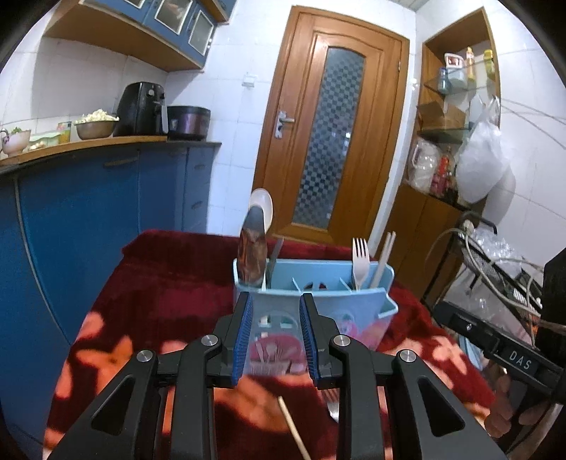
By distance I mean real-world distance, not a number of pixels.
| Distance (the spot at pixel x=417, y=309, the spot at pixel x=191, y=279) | 40.9 cm. |
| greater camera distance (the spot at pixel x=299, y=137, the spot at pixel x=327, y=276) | The spot at pixel x=299, y=137. |
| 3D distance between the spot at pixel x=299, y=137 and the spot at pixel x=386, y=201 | 72.8 cm. |
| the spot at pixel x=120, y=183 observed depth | 53.8 cm. |
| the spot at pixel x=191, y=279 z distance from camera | 32.6 cm. |
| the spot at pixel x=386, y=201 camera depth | 136.6 cm. |
